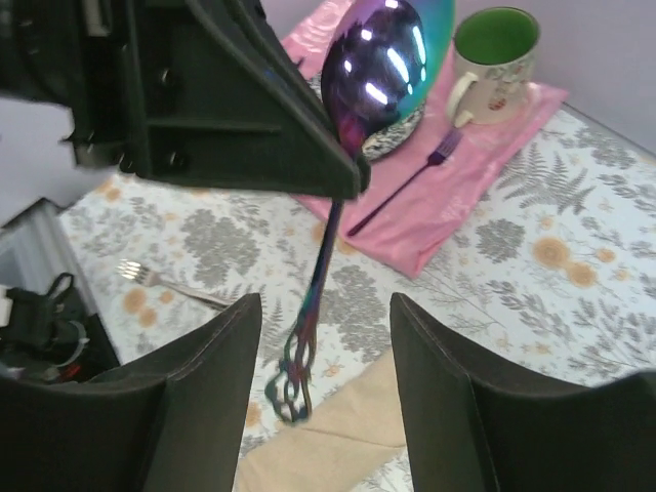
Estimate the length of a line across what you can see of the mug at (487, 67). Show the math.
Actual size ~ 9.9 cm
Edge pixels: (454, 64), (532, 72)
Size in pixels = sqrt((532 - 454)**2 + (72 - 64)**2) = 78 px
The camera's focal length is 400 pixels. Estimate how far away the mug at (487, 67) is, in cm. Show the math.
Depth = focal length * actual size / size in pixels = 400 * 9.9 / 78 = 50.8 cm
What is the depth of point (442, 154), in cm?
56.9
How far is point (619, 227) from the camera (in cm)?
47.6
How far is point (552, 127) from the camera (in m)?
0.552
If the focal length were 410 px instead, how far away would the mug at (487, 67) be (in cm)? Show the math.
Depth = focal length * actual size / size in pixels = 410 * 9.9 / 78 = 52.0 cm
